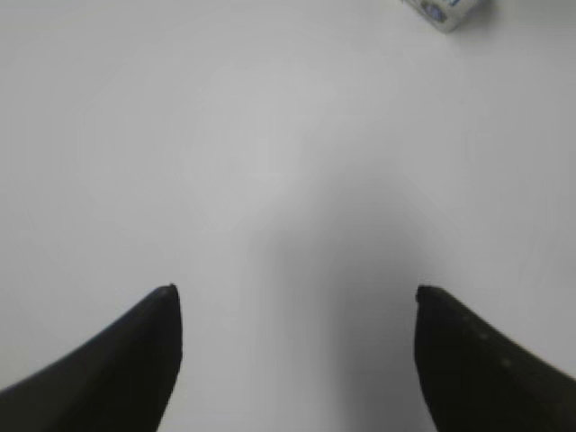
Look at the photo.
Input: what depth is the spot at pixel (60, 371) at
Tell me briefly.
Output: 78 mm from the camera.
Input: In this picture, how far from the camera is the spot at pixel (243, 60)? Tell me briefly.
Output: 339 mm or so.
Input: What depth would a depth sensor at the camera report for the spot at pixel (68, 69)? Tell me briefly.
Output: Roughly 344 mm.
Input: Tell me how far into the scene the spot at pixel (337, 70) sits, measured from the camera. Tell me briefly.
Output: Approximately 335 mm.
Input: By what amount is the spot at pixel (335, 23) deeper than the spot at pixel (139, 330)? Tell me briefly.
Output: About 243 mm further away.
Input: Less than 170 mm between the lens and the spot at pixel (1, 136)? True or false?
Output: false
